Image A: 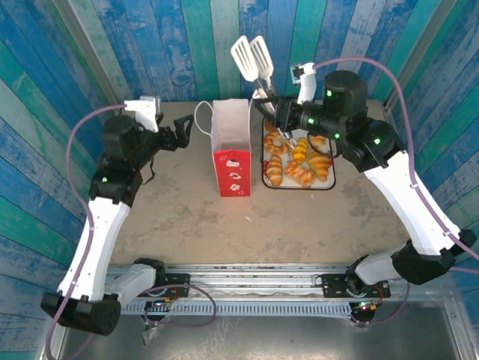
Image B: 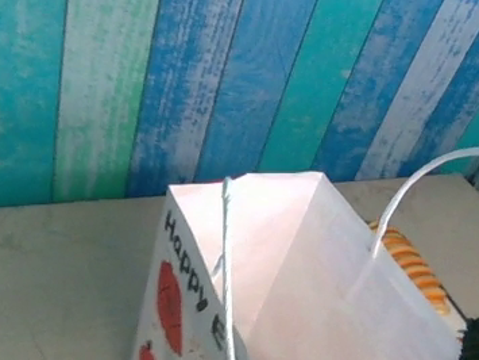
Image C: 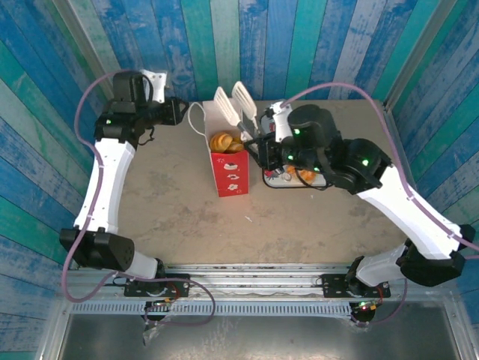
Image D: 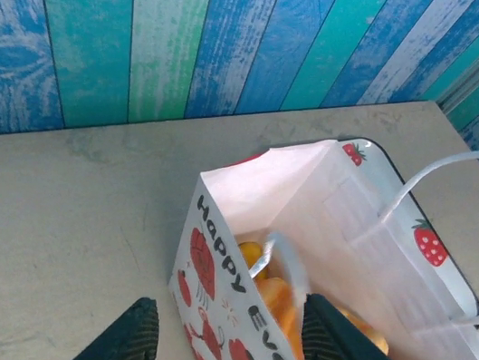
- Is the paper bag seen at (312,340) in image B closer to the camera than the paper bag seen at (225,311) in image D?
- No
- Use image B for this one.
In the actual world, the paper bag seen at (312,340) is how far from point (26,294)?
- 31.1 centimeters
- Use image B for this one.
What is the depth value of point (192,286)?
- 29.2 centimeters
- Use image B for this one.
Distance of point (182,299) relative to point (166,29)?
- 35.0 centimeters
